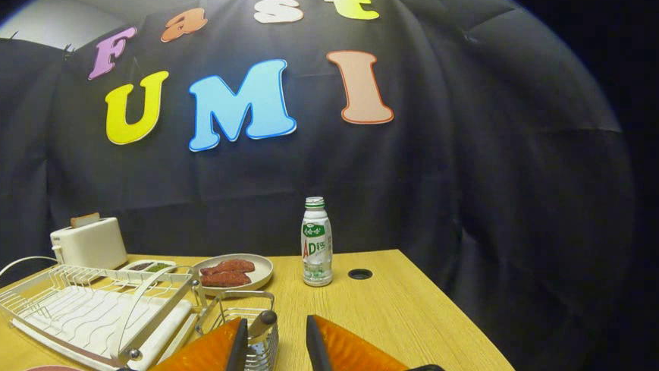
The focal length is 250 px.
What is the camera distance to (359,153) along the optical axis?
695mm

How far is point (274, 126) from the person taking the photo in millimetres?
675

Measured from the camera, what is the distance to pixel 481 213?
648mm

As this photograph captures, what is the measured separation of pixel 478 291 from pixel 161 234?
1042 millimetres

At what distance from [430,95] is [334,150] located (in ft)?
1.330

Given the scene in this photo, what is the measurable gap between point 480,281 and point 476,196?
287 mm

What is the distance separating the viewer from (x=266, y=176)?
67.8 cm

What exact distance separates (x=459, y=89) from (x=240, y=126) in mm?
709

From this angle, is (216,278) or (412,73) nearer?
(216,278)

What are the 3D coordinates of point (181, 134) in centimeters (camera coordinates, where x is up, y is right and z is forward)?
(20.5, -45.3, 67.8)

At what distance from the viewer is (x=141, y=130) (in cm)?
66.7

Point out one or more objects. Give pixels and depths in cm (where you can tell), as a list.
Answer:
- wooden table (412,319): 31.5 cm
- dish rack (93,312): 23.9 cm
- wire basket (255,344)
- bottle (316,242): 45.6 cm
- toaster (89,242): 39.6 cm

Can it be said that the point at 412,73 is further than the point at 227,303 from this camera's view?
Yes

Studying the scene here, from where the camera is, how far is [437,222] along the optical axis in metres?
0.731

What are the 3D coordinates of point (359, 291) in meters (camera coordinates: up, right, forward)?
(-0.227, 0.066, 0.434)

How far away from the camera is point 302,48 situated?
0.693 m

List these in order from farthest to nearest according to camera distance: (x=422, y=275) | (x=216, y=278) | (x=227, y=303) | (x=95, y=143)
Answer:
(x=95, y=143)
(x=422, y=275)
(x=216, y=278)
(x=227, y=303)

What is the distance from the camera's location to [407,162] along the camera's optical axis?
2.345 ft
